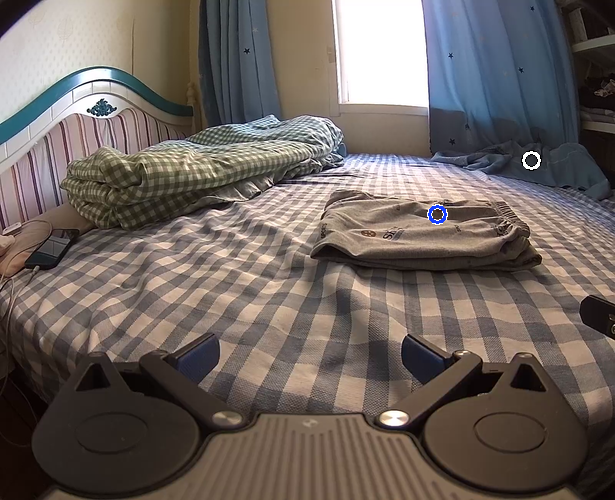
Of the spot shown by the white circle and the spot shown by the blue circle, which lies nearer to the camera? The spot shown by the blue circle.
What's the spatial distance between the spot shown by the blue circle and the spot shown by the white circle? 122.2 cm.
